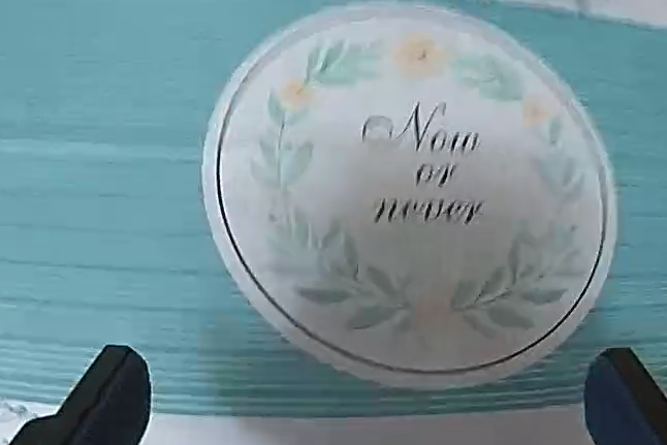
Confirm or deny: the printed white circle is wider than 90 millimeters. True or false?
true
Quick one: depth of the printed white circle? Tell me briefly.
Close to 296 millimeters.
